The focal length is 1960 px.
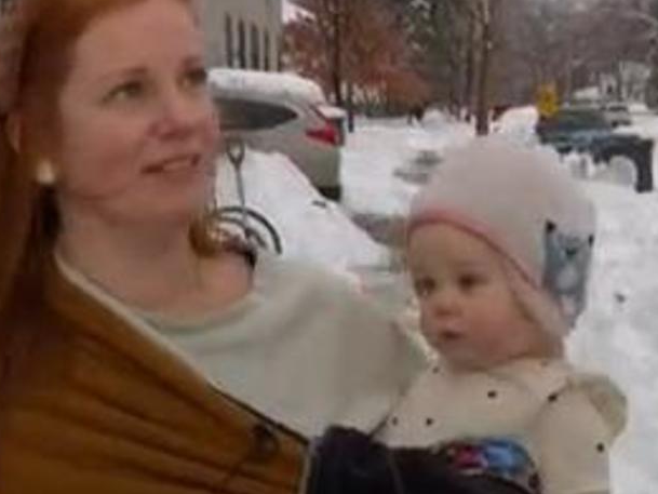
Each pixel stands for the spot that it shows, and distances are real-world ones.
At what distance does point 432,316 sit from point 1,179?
50 centimetres

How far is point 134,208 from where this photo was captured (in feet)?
6.53

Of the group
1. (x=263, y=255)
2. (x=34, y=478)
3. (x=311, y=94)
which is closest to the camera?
(x=34, y=478)

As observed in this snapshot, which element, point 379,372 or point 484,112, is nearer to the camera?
point 379,372

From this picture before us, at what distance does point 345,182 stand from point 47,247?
2666 cm

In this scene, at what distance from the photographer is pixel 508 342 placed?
2160 mm

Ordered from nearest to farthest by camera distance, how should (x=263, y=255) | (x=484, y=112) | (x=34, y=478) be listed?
(x=34, y=478) → (x=263, y=255) → (x=484, y=112)

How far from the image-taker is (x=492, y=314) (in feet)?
7.08

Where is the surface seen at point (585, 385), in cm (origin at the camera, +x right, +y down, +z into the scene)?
(27, 15, 212)

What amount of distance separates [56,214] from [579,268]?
0.62 metres

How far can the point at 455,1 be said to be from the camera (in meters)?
59.2

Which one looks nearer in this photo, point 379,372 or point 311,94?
point 379,372

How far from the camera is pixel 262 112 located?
82.0 feet

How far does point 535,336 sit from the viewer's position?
7.12 ft

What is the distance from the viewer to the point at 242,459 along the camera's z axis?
1.92 meters

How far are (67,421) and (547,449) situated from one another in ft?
1.65

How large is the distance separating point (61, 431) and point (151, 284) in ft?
0.72

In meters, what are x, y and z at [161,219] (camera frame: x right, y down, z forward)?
(-0.17, -0.03, 2.00)

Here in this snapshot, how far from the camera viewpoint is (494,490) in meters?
1.94

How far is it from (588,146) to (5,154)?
98.5ft

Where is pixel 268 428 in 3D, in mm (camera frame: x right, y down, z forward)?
(-60, 181, 1955)

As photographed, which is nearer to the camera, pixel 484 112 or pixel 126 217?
pixel 126 217

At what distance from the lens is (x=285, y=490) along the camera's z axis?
192cm
